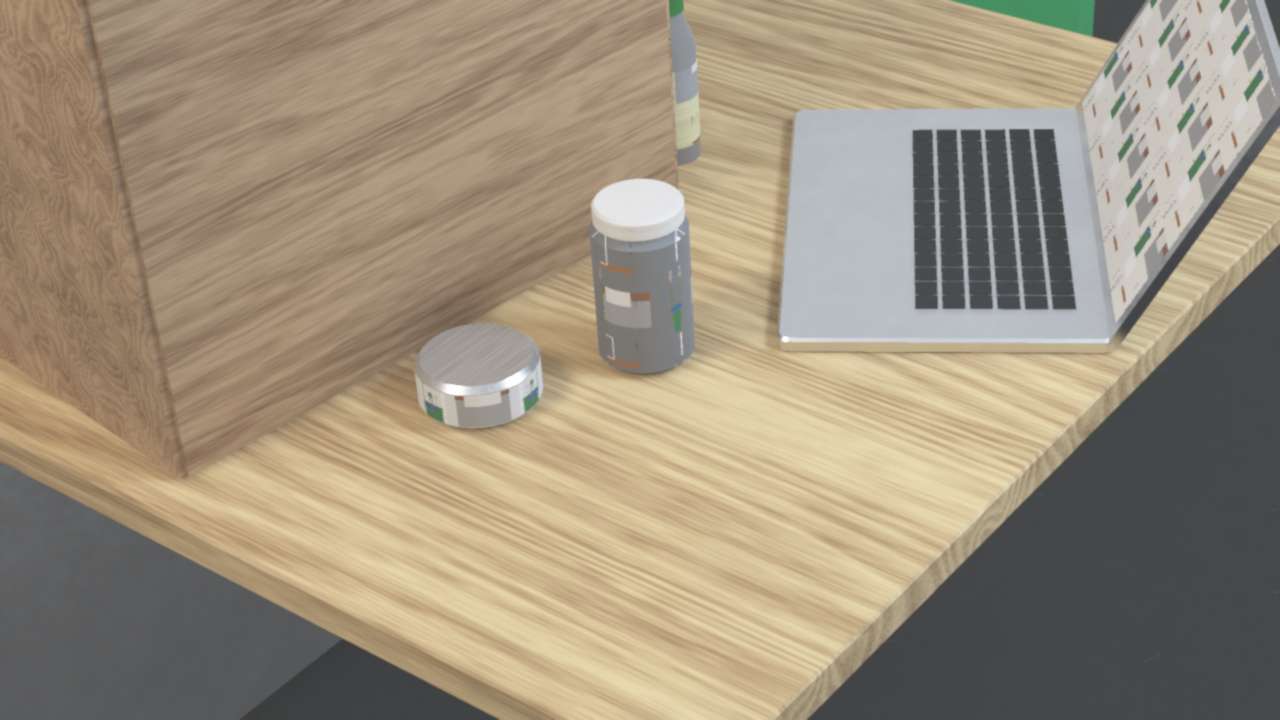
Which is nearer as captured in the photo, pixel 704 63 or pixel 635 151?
pixel 635 151

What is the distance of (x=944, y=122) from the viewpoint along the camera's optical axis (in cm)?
179.2

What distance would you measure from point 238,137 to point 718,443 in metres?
0.365

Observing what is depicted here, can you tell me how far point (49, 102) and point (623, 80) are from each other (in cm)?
43.9

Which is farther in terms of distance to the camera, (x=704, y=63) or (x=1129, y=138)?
(x=704, y=63)

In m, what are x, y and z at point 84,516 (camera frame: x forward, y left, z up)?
(2.304, 0.571, -0.161)

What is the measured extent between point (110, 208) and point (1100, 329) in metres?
0.663

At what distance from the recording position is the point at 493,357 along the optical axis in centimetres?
150.4

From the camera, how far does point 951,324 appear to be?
154.7 cm

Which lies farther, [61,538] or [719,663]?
[61,538]

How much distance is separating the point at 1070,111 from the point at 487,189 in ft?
1.681

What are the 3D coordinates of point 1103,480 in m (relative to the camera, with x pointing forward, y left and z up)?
(2.891, -0.598, -0.155)

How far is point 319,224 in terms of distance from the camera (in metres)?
1.467

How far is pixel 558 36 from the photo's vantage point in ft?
5.122

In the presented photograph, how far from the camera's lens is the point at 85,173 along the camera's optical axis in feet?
4.485

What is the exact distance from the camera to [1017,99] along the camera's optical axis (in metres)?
1.843

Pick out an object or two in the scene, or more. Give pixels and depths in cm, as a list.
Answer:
- jar (642, 276): 148.7 cm

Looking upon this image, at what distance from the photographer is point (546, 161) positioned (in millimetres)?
1599
